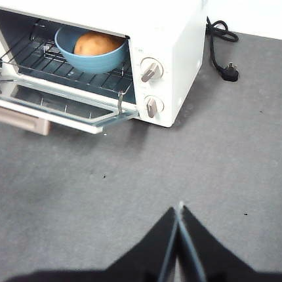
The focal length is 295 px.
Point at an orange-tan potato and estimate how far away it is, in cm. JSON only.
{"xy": [96, 44], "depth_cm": 47.7}
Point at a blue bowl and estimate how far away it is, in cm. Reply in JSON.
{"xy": [90, 62], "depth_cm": 47.0}
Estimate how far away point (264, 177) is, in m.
0.527
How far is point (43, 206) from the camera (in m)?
0.475
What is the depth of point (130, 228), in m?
0.461
